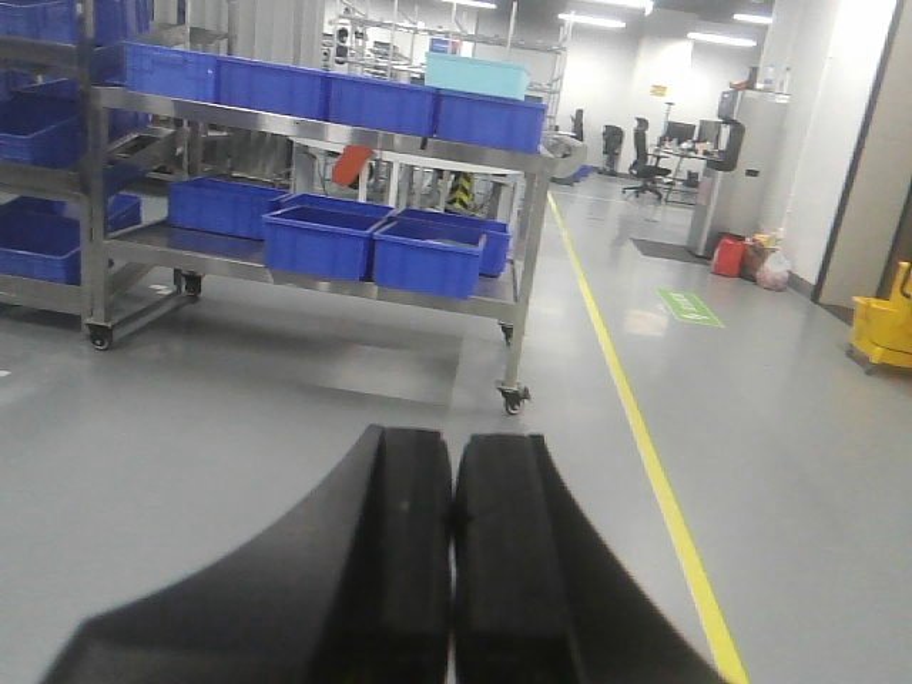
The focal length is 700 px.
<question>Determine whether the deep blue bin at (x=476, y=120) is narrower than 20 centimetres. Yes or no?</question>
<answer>Yes</answer>
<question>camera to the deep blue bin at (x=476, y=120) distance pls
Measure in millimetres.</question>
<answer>2169 millimetres</answer>
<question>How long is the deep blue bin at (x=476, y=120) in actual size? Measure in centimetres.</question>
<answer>32.3 centimetres</answer>
